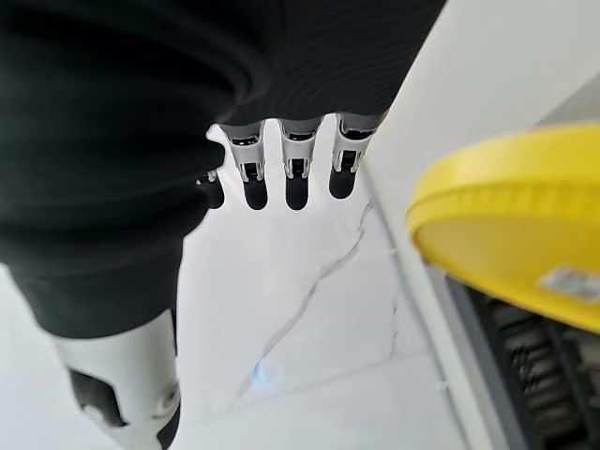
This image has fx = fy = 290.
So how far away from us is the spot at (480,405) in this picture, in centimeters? 35.0 centimeters.
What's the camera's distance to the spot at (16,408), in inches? 17.9 inches.
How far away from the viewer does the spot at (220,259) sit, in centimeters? 48.3 centimeters.
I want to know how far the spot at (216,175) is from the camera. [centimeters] 15.4 centimeters.
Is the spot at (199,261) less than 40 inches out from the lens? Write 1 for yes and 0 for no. 1
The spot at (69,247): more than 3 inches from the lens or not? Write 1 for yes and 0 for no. 0
